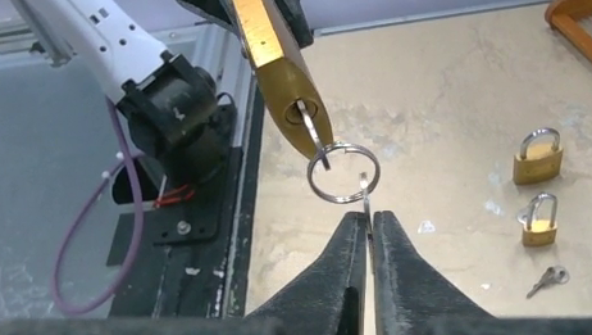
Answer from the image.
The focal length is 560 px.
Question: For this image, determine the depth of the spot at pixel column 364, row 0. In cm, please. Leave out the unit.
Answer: 80.7

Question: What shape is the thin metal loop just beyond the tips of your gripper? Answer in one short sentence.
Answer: It is a round ring.

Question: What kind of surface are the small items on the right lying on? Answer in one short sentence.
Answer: They are on a beige tabletop with some worn, pale patches.

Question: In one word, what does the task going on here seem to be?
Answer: Unlocking

